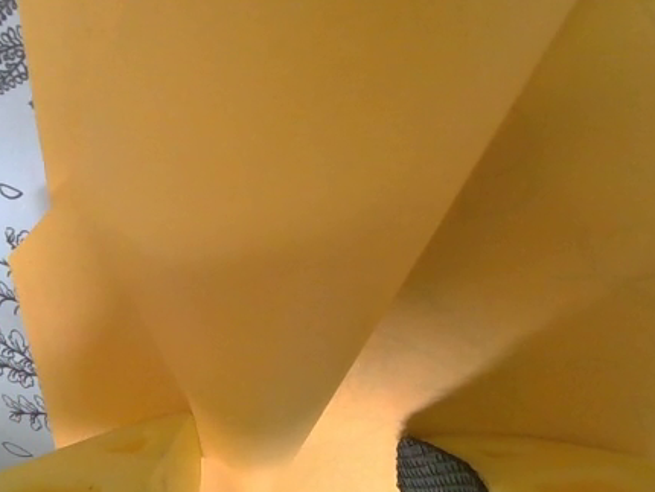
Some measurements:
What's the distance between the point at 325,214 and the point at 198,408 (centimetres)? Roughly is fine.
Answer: About 4 cm.
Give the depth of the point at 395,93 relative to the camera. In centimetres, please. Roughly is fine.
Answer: About 6 cm.
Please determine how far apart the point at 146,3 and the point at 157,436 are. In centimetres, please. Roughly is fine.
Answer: About 5 cm.
